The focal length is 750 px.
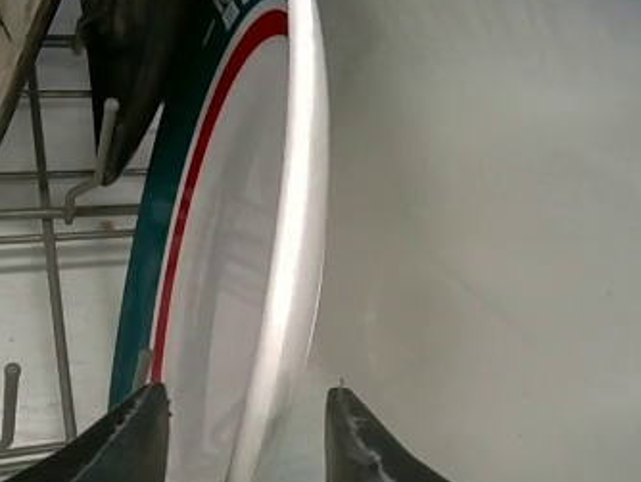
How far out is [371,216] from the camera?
0.810 ft

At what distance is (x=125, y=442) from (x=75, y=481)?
0.055ft

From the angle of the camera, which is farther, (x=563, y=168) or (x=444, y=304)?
(x=444, y=304)

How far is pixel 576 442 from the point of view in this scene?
0.18 metres

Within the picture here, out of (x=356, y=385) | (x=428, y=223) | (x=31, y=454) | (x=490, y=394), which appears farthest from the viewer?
(x=31, y=454)

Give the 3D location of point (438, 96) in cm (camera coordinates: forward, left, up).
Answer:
(21.5, -3.2, 3.9)

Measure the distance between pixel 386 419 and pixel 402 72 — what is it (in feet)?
0.34

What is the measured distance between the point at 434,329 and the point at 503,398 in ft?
0.11

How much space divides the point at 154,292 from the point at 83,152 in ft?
0.39

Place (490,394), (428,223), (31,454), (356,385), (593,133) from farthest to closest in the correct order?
(31,454), (356,385), (428,223), (490,394), (593,133)

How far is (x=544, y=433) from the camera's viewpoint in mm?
187

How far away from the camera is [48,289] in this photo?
32.0 centimetres

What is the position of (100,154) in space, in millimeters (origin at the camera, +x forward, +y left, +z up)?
(279, 81, 32)

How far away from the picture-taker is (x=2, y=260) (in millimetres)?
327

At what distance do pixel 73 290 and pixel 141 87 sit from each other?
0.12m

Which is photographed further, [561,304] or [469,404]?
[469,404]

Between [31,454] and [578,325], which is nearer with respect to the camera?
[578,325]

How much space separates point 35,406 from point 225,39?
182mm

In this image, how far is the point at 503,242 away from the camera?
0.662 feet

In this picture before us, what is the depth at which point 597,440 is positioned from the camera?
17.4cm

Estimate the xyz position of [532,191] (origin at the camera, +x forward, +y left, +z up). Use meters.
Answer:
(0.192, -0.052, 0.012)

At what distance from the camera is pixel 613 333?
17.3 centimetres

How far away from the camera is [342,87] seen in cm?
24.7
